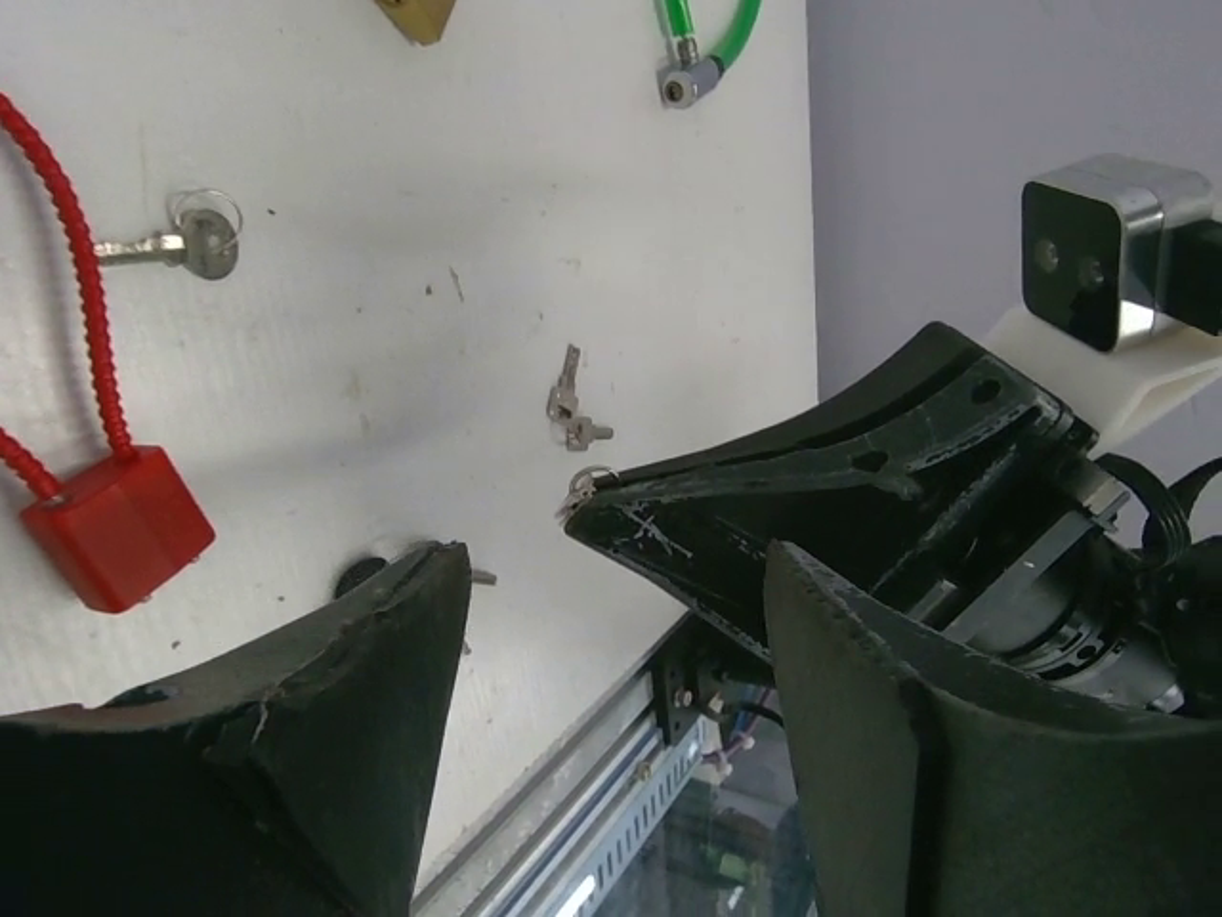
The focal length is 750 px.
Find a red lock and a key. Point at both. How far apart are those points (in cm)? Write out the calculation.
Red lock: at (125, 524), depth ≈ 18.4 cm
Key: at (562, 402), depth ≈ 36.7 cm
Offset in the image plane ≈ 10.7 cm
Depth offset = 36.7 − 18.4 = 18.3 cm
Straight-line distance = √(offset in the image plane² + depth offset²) = √(10.7² + 18.3²) = 21.2 cm
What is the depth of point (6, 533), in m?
0.18
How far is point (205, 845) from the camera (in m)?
0.06
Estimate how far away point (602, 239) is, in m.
0.39
